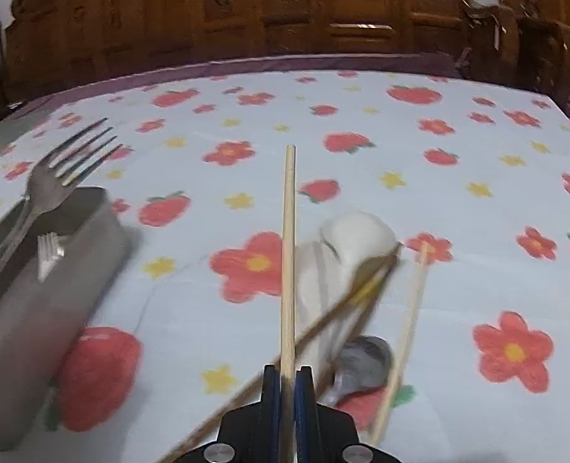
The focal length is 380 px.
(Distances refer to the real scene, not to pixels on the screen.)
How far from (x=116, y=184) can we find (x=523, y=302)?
40.3cm

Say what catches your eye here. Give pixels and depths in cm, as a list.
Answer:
- metal spoon (367, 360): 19.5 cm
- tray (40, 339): 20.0 cm
- light wooden chopstick (288, 252): 16.3 cm

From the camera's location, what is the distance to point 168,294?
25.8 cm

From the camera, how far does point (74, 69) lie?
4.737 ft

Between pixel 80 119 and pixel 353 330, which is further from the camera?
pixel 80 119

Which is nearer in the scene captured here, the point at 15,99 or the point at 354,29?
the point at 354,29

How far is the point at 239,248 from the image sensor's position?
11.27 inches

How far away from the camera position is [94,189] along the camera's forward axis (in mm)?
284

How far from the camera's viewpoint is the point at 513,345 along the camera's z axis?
0.193 m

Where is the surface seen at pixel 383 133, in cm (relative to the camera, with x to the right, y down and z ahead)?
(11.0, -11.2, 41.2)

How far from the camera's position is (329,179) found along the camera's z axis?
346 mm

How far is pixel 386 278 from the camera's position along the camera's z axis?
247 mm

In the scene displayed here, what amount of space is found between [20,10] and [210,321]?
2096 mm

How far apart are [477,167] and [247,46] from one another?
1.107m

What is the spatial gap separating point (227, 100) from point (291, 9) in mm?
813

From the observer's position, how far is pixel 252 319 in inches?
9.16

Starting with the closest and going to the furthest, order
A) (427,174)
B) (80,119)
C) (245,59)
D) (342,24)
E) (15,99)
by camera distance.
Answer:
(427,174) < (80,119) < (342,24) < (245,59) < (15,99)

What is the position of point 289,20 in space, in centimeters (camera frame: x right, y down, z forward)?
(1.4, -71.7, 115.7)
